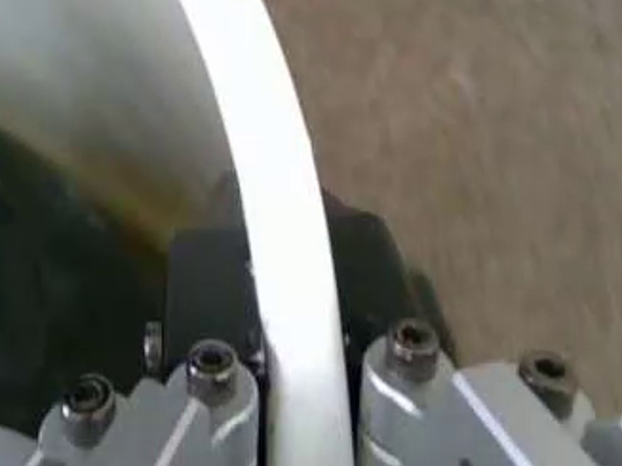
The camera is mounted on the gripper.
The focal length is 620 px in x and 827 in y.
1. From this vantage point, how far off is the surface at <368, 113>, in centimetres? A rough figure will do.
About 39 centimetres.
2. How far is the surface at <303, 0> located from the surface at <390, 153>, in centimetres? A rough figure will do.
approx 10 centimetres
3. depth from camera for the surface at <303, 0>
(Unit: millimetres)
Depth: 407 millimetres.
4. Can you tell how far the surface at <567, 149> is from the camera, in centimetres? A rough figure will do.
I'd estimate 37 centimetres.
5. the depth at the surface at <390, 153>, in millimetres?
380 millimetres.
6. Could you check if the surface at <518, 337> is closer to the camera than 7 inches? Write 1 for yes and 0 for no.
0
